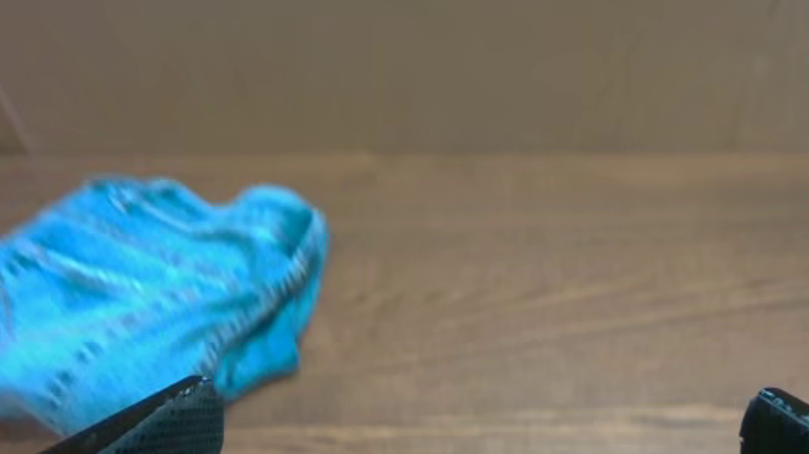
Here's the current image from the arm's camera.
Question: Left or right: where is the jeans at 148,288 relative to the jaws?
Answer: Left

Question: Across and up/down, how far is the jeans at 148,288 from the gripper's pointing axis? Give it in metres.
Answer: 0.213m left, then 0.121m down

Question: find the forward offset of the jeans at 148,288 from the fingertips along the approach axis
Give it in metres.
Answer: 0.217m

